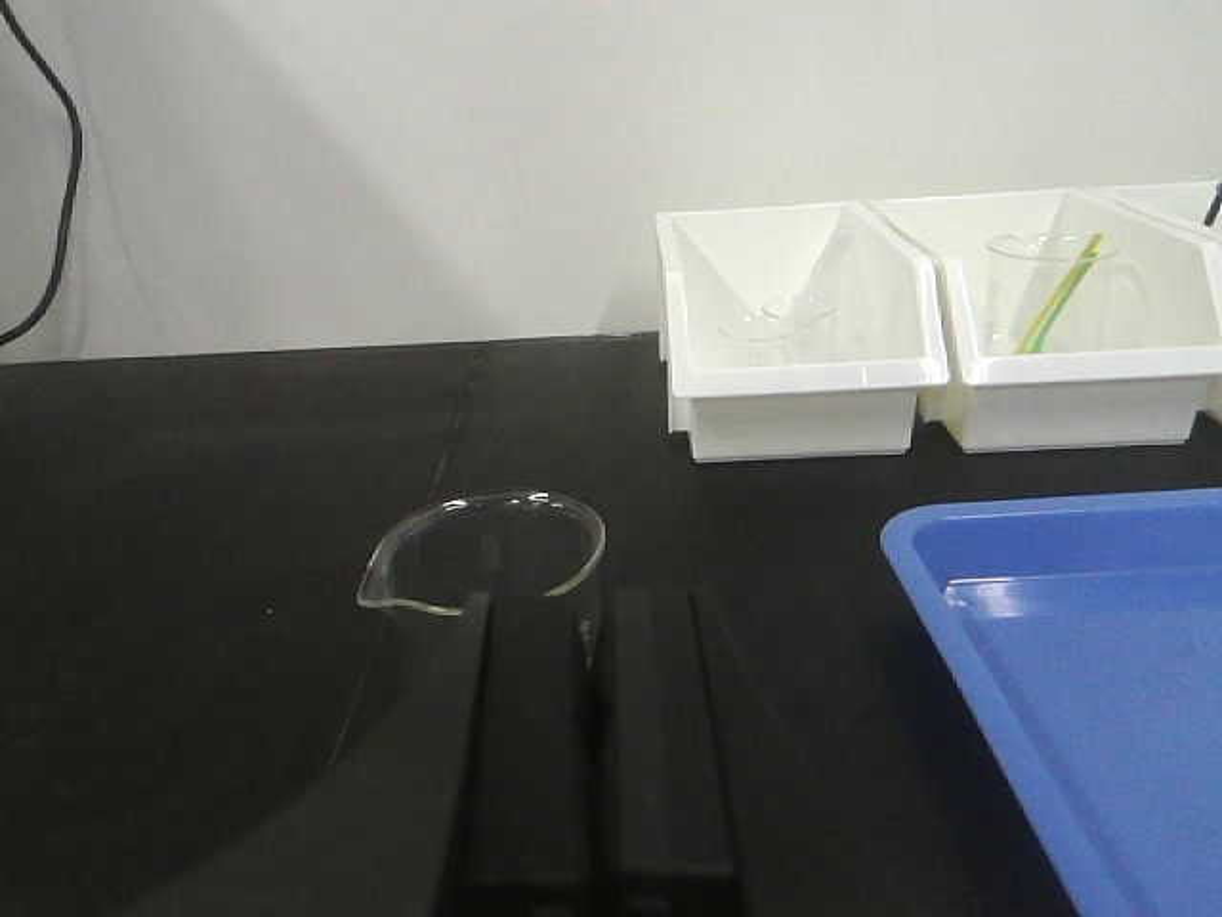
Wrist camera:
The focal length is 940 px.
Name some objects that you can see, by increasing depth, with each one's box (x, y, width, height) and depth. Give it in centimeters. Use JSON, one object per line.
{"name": "blue plastic tray", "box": [882, 489, 340, 428], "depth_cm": 40.1}
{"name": "white plastic bin", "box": [871, 189, 351, 262], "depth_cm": 52.3}
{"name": "white plastic bin", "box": [657, 203, 292, 259], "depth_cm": 52.7}
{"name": "white plastic bin", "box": [1098, 181, 124, 239], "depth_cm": 68.4}
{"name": "clear glass beaker", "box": [718, 313, 76, 54], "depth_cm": 71.1}

